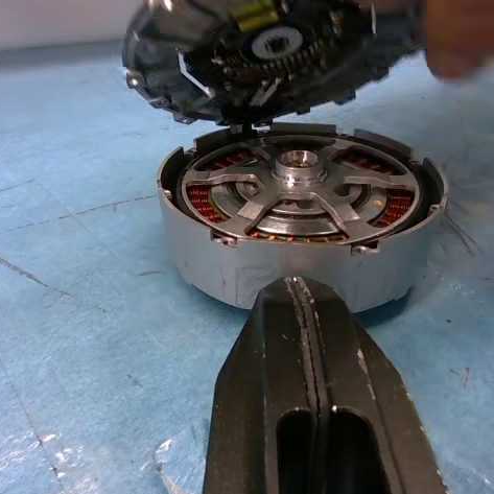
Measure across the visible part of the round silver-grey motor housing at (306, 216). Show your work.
Physical size ≈ 7.9 cm
Edge pixels: (162, 211), (438, 221)
Size in pixels = √((438 - 162)² + (221 - 211)²) = 276 px
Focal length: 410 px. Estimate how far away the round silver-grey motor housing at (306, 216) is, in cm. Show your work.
Depth = focal length · physical size / size in pixels = 410 · 7.9 / 276 = 11.7 cm
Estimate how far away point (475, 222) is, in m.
0.178
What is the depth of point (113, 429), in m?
0.098
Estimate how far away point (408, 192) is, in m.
0.131
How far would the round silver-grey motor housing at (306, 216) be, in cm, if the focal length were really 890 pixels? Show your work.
Depth = focal length · physical size / size in pixels = 890 · 7.9 / 276 = 25.5 cm
